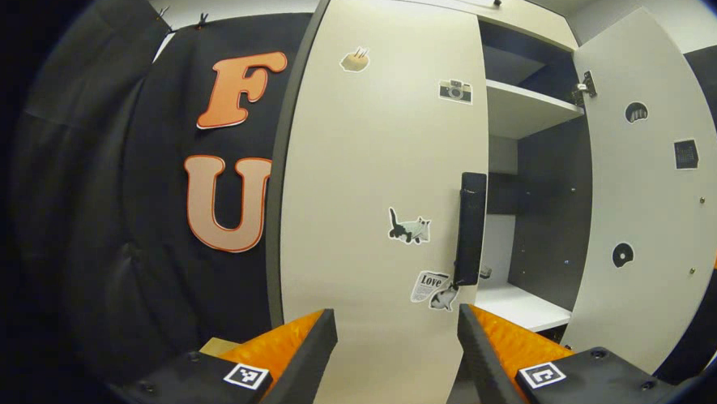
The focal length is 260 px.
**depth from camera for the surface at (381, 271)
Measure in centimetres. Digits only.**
30.2

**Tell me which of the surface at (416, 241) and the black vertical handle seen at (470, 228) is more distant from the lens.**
surface at (416, 241)

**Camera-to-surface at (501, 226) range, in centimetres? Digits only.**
61.8

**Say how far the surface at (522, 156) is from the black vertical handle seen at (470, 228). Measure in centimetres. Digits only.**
47.2

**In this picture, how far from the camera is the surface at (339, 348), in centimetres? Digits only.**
30.8

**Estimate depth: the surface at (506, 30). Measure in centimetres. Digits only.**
32.2

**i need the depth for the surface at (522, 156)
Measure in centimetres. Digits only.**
57.6

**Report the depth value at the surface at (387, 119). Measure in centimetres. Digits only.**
29.8

